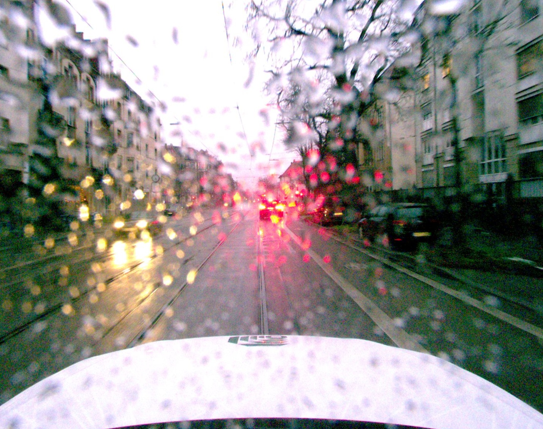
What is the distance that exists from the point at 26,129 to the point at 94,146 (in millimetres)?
11633

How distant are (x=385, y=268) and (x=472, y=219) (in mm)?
9324

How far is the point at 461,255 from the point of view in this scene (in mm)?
8961

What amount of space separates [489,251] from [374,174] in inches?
1507

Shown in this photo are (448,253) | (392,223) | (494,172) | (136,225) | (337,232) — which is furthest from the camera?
(494,172)

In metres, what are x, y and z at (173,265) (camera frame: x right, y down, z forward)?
(-2.46, 1.22, 8.82)

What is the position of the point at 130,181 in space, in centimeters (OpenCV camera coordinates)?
(-1861, -428, 4586)

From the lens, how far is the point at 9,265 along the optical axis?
365 inches

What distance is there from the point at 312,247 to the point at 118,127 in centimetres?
3913

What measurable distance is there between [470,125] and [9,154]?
31.5 meters

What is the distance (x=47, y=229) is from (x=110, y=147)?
22764mm

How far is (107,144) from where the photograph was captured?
4008 centimetres

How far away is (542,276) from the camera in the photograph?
7356 mm

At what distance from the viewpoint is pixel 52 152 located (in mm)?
19692

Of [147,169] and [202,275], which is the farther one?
[147,169]

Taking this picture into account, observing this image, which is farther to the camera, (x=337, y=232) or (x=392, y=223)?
(x=337, y=232)

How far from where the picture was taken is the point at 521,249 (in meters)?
10.2

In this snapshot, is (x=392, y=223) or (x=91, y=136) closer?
(x=392, y=223)

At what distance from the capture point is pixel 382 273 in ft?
26.1

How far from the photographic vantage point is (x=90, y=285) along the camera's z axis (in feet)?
21.9

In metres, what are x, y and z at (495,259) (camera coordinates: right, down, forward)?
(4.99, 0.98, 8.46)

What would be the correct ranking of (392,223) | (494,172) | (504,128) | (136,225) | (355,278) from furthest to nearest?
(494,172) → (504,128) → (136,225) → (392,223) → (355,278)

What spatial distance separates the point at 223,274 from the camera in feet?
25.0
